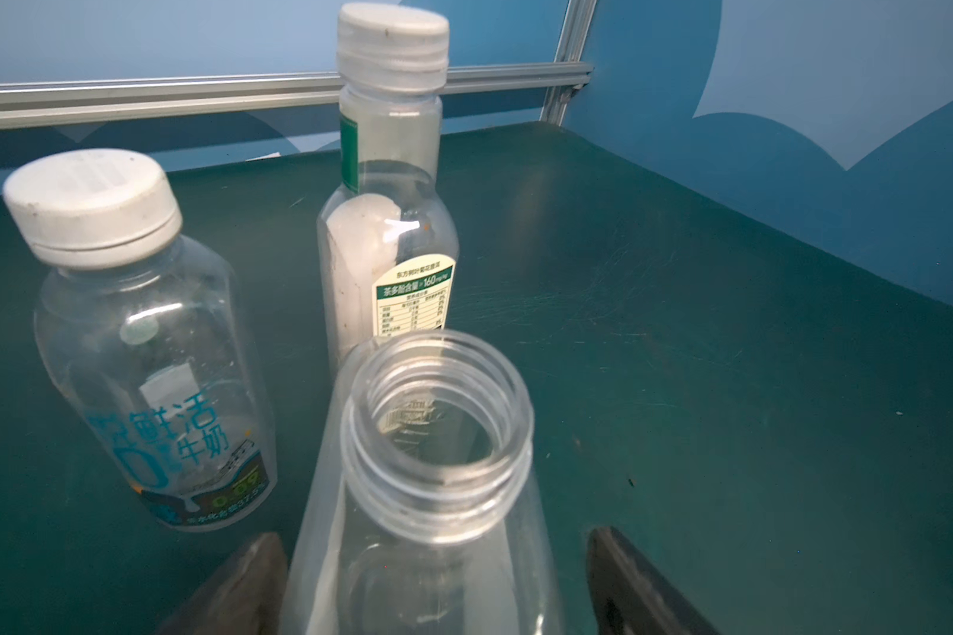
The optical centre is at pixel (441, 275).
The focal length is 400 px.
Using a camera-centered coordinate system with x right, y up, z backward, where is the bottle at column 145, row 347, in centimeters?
(-9.1, -1.0, -12.5)
